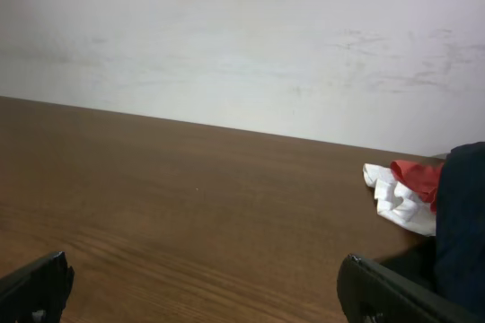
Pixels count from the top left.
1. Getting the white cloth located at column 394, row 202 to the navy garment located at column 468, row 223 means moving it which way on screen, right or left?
Right.
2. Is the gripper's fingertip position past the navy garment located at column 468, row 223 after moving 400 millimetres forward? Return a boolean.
True
